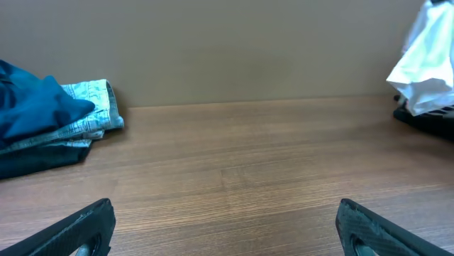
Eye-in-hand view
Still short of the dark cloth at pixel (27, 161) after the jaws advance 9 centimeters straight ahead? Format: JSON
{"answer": true}
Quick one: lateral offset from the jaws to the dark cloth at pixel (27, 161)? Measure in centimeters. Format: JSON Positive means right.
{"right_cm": -31.5}
